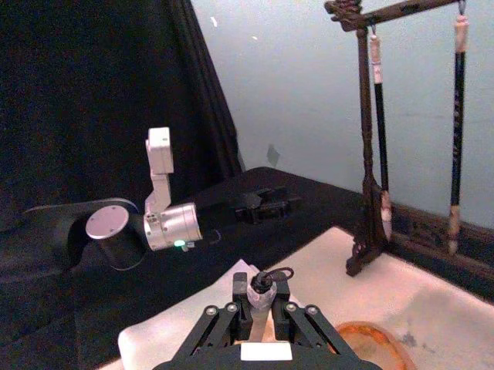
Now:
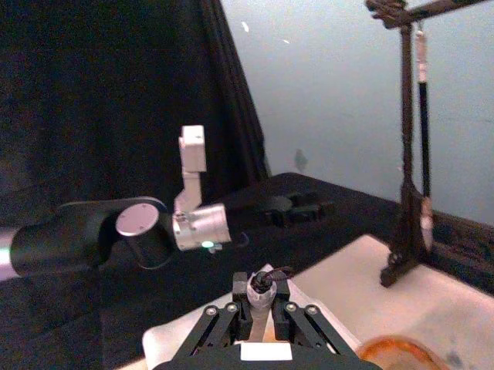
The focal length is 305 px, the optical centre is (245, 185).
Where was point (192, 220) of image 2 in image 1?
[163, 220]
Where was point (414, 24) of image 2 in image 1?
[368, 28]
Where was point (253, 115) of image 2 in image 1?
[225, 110]
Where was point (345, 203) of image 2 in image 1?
[315, 196]
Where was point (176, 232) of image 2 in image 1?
[147, 233]
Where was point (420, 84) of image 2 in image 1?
[376, 85]
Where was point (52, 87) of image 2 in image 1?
[12, 85]
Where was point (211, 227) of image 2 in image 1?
[182, 227]
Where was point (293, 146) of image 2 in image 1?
[265, 141]
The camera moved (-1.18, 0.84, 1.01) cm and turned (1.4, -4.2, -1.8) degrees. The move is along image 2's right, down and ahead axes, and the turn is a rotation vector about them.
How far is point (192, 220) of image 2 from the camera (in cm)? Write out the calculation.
In image 1: (163, 220)
Lens distortion: small
Corrected for the turn = (163, 220) rotated by (-1.4, 4.2, 1.8) degrees = (185, 225)
Disparity in x = 185 - 192 = -7 px, too small to triangulate
Depth by eye: about 41.5 cm
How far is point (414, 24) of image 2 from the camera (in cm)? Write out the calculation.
In image 1: (368, 28)
Lens distortion: small
Corrected for the turn = (368, 28) rotated by (-1.4, 4.2, 1.8) degrees = (398, 37)
Disparity in x = 398 - 414 = -16 px
Pixels from centre = 398 - 245 = 153 px
Depth = (focal length * move right - pixels from centre * move ahead) / disparity = (305 * (-1.18) - 153 * 1.01) / (-16) = (-359.9 - 154.53) / (-16) = -514.43 / (-16) = 32.2 cm
